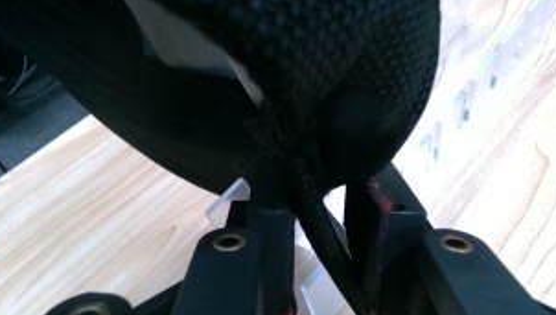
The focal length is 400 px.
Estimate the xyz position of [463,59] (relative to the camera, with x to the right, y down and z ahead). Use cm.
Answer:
(15.6, -8.2, 33.2)

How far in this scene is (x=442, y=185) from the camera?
260mm

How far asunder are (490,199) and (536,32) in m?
0.143

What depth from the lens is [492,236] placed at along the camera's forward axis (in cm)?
23.2

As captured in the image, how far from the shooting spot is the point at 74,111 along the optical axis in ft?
4.740

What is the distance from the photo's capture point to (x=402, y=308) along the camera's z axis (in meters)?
0.081

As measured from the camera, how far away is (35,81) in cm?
160.6

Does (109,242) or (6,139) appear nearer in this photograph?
(109,242)

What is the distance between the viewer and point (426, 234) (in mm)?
74

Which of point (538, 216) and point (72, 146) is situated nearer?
point (538, 216)

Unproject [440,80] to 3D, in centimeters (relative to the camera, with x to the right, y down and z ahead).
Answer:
(13.2, -6.3, 32.1)

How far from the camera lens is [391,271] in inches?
3.08

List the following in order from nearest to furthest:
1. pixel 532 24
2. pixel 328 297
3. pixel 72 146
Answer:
pixel 328 297, pixel 532 24, pixel 72 146

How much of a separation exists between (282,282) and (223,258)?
17mm

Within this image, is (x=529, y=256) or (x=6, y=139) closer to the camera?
(x=529, y=256)

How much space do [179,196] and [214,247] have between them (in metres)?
0.237

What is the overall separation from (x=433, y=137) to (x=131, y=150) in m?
0.244

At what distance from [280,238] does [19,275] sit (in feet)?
0.926

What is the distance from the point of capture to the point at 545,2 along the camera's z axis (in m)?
0.274

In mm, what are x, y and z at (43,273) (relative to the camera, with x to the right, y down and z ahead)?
(-165, 82, 278)

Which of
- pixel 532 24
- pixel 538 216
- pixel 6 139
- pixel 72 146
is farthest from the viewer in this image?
pixel 6 139

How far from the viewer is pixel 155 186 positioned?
0.309 m
